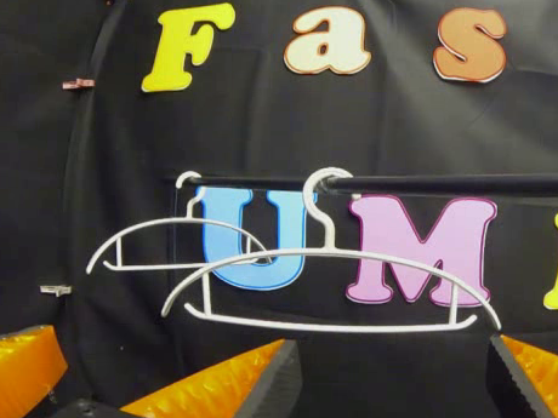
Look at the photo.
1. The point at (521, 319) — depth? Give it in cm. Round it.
Approx. 81 cm
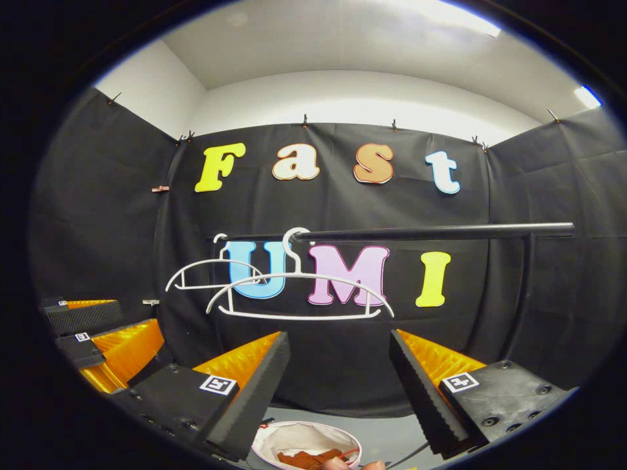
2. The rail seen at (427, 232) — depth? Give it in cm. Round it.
Approx. 21 cm
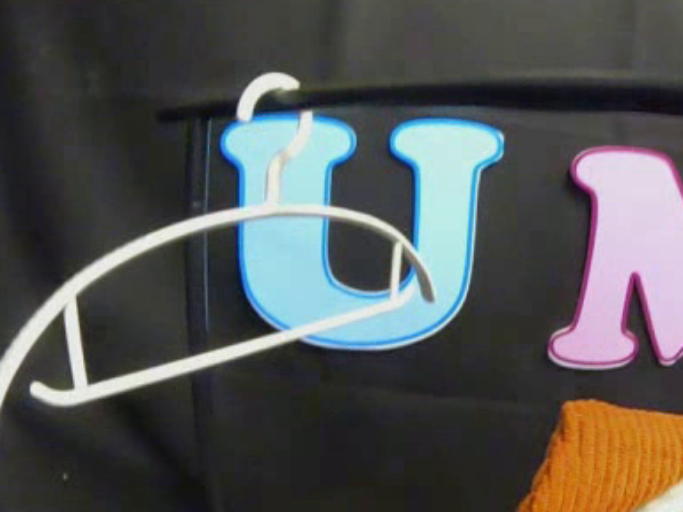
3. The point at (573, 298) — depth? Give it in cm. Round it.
Approx. 63 cm
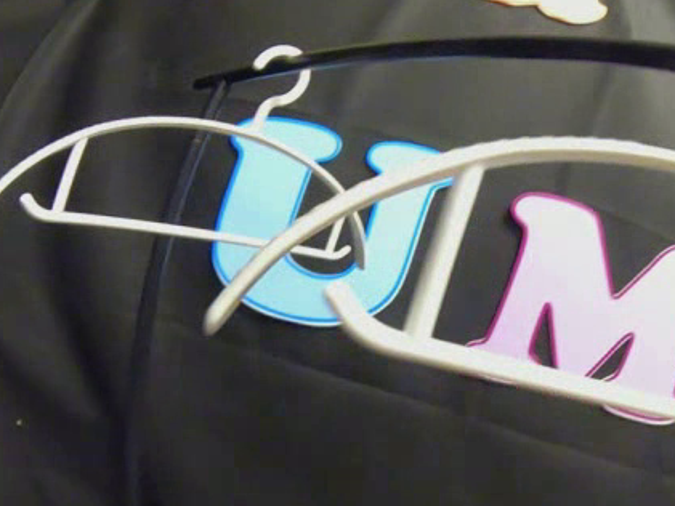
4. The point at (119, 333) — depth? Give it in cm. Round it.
Approx. 76 cm
